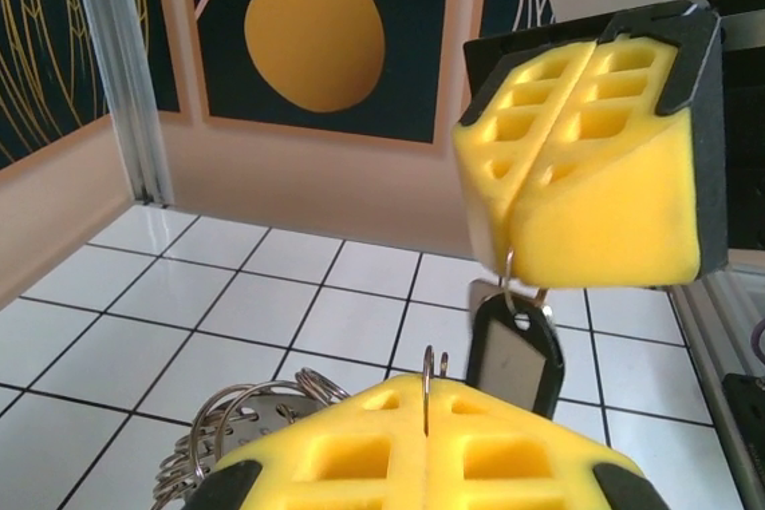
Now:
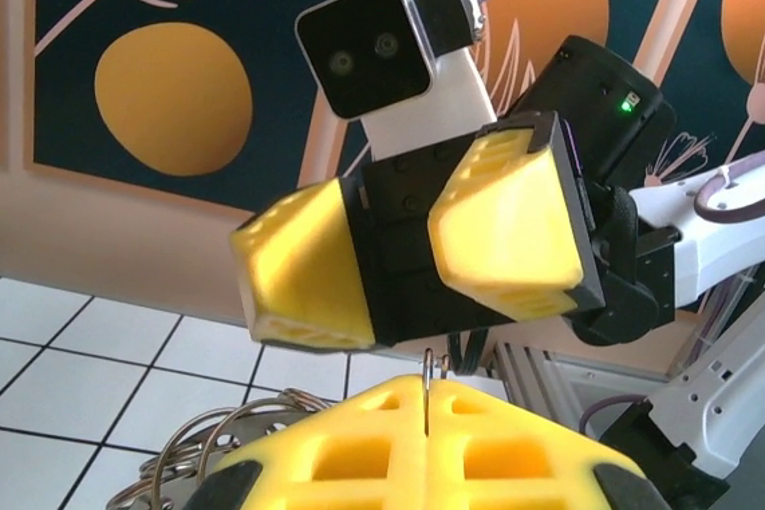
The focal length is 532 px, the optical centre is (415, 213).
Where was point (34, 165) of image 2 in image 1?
[210, 118]
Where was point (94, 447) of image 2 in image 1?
[283, 351]
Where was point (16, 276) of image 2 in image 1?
[211, 214]
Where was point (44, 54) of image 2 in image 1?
[203, 17]
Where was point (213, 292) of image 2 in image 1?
[370, 218]
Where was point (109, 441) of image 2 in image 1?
[294, 346]
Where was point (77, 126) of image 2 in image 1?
[237, 78]
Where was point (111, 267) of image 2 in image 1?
[283, 201]
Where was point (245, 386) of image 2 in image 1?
[404, 300]
